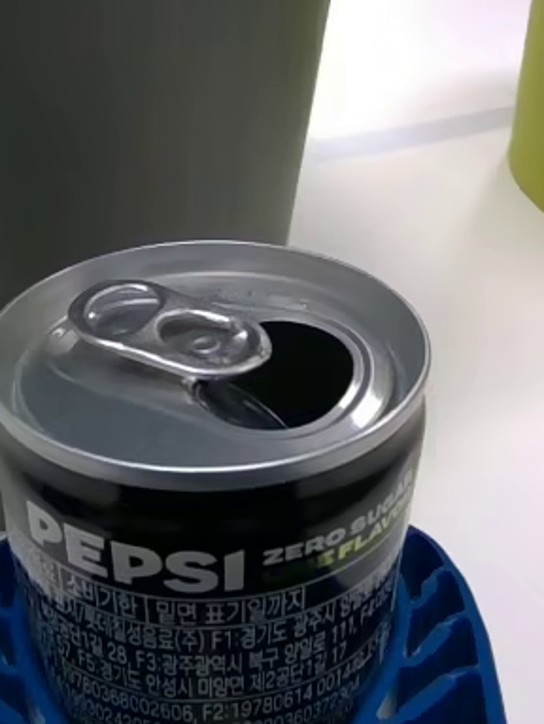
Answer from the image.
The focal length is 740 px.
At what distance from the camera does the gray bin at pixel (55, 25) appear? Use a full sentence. As far as I can tell, the gray bin at pixel (55, 25) is 10.3 cm from the camera.
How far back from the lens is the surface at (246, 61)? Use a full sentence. The camera is separated from the surface at (246, 61) by 13.3 cm.
